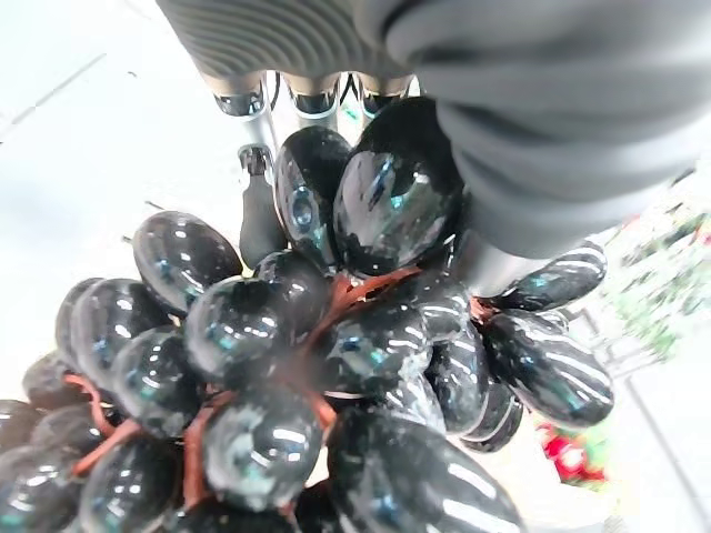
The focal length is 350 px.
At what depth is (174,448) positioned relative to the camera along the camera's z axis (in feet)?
0.24

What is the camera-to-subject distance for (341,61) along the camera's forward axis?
7.2 centimetres

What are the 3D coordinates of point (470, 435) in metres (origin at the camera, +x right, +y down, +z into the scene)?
(0.032, 0.045, 0.105)

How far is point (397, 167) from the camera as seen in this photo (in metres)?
0.07

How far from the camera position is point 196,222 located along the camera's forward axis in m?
0.08

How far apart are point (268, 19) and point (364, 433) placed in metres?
0.08

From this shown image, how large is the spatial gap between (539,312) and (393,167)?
0.06m

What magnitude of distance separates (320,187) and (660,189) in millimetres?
62

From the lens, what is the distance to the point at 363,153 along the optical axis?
0.230ft

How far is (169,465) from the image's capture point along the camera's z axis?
2.76 inches

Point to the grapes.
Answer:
(333, 334)

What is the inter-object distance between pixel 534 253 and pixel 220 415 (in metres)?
0.07

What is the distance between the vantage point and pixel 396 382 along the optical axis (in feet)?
0.23

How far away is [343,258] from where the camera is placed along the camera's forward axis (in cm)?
7.7

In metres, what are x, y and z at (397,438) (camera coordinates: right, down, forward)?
(0.006, 0.028, 0.064)

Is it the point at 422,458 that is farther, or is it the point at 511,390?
the point at 511,390

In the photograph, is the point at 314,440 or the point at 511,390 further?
the point at 511,390
